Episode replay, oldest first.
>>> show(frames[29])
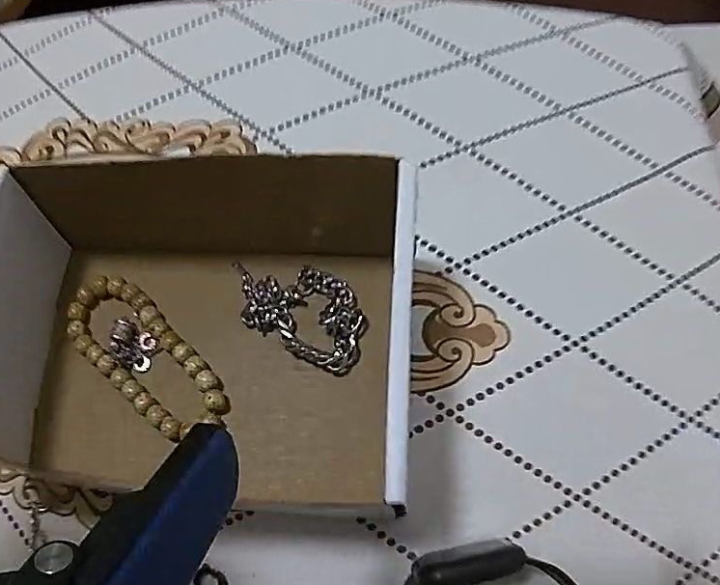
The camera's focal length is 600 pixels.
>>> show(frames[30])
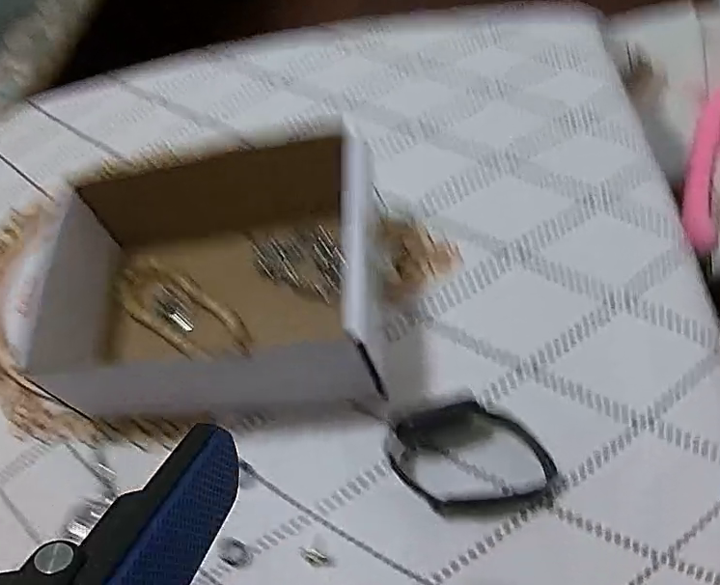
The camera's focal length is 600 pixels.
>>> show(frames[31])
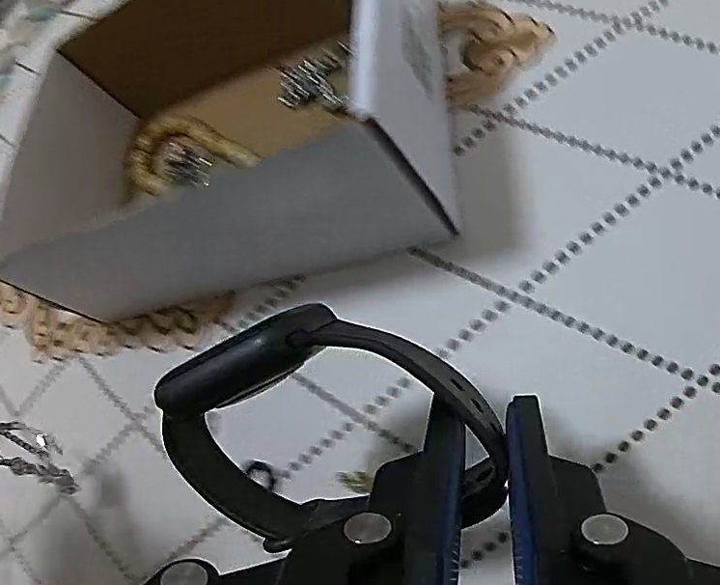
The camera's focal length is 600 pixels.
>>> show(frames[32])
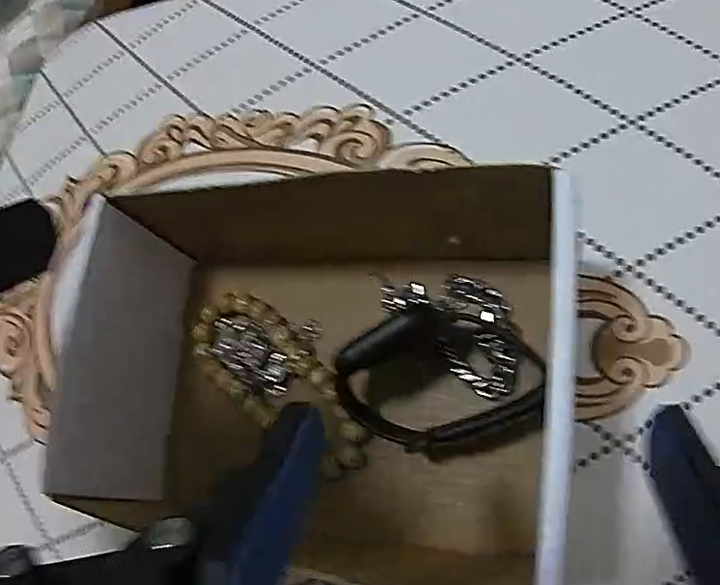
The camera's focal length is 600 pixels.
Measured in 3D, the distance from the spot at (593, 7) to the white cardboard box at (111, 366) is 0.278 m.
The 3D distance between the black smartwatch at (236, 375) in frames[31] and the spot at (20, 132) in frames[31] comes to 0.192 m.
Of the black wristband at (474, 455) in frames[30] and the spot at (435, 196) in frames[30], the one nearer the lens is the black wristband at (474, 455) in frames[30].
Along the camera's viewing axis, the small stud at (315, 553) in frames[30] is 0.264 m out.
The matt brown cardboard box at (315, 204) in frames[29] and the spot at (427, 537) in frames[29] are 0.140 m apart.
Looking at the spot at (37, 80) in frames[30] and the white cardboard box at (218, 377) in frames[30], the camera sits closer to the white cardboard box at (218, 377) in frames[30].
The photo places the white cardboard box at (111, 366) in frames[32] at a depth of 0.230 m.
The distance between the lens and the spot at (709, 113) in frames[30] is 0.629 m.
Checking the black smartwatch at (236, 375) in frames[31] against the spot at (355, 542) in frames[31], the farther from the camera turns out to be the black smartwatch at (236, 375) in frames[31].
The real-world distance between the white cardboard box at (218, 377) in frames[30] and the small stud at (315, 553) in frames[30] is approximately 0.093 m.
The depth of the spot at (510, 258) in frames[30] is 0.321 m.
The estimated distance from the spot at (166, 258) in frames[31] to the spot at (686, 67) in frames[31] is 0.196 m.
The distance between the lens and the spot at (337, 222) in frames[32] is 0.218 m.
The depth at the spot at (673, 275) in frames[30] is 0.294 m.
